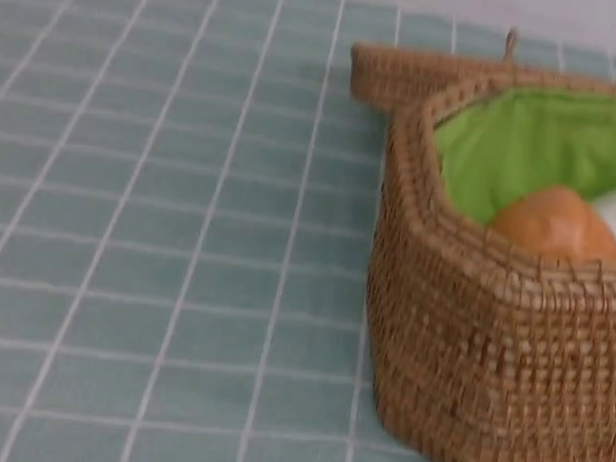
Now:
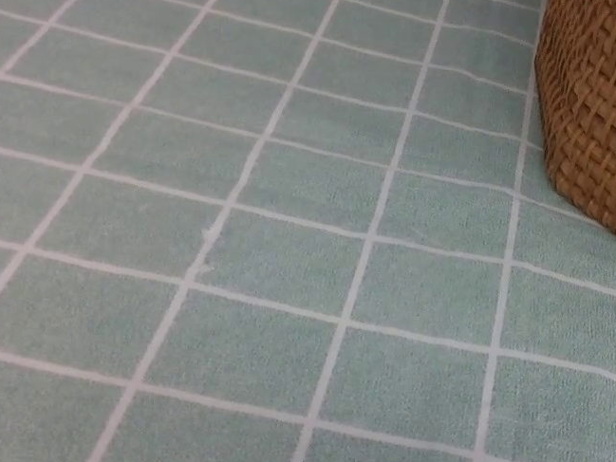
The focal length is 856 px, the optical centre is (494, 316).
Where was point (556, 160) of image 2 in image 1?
[382, 404]
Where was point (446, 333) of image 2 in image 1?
out of view
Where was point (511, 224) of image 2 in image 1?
out of view
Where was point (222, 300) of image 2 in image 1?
out of view
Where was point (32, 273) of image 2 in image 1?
out of view
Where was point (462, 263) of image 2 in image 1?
out of view
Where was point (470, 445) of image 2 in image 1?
out of view
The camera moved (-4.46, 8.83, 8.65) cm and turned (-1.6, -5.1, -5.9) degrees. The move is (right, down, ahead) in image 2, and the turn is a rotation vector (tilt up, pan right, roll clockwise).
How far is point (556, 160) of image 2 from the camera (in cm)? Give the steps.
In image 1: (382, 404)
Lens distortion: small
Corrected for the turn = (382, 404) rotated by (1.6, 5.1, 5.9) degrees = (452, 371)
Disparity in y = 371 - 160 = 211 px
Pixels from centre = 371 - 316 = 55 px
Depth = (focal length * move down - pixels from centre * move ahead) / disparity = (856 * 8.83 - 55 * 8.65) / 211 = (7558.48 - 475.75) / 211 = 7082.73 / 211 = 33.6 cm
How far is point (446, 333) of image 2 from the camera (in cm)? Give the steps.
In image 1: out of view, so can't triangulate
Depth by eye ≈ 27.1 cm
